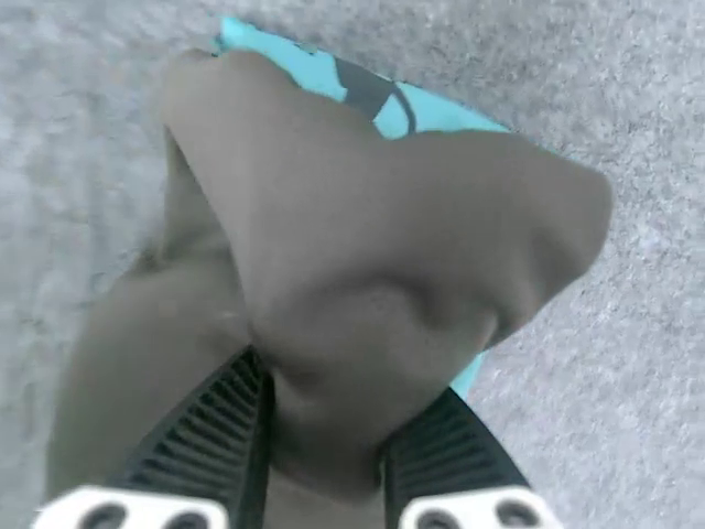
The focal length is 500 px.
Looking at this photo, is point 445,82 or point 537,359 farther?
point 537,359

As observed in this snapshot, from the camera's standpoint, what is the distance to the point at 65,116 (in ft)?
0.598

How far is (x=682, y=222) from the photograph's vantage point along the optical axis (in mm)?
268

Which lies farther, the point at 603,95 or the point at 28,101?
the point at 603,95

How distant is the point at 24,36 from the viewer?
17.4 centimetres

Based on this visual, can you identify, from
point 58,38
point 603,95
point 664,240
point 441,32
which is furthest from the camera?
point 664,240

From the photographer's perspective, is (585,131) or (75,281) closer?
(75,281)

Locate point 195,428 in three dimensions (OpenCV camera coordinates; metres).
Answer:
(-0.031, 0.030, 0.093)

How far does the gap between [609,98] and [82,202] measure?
0.238 metres

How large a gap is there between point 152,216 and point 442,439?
0.152 meters

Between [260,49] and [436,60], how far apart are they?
77 millimetres

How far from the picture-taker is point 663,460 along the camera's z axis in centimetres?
30.1

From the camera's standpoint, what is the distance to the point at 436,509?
0.074 meters

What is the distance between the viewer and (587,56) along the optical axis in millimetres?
233

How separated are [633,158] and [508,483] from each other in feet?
0.729

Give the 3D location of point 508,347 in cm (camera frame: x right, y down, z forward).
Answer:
(7.4, 4.2, 25.5)

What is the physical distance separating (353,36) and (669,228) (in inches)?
7.62

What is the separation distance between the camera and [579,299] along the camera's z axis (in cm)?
26.1

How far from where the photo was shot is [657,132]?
0.252 m

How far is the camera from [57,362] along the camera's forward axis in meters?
0.199

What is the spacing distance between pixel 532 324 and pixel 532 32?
0.139m

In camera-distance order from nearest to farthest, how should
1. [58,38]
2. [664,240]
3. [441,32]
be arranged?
[58,38], [441,32], [664,240]

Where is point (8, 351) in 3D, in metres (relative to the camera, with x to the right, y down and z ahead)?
(-0.138, 0.033, 0.193)
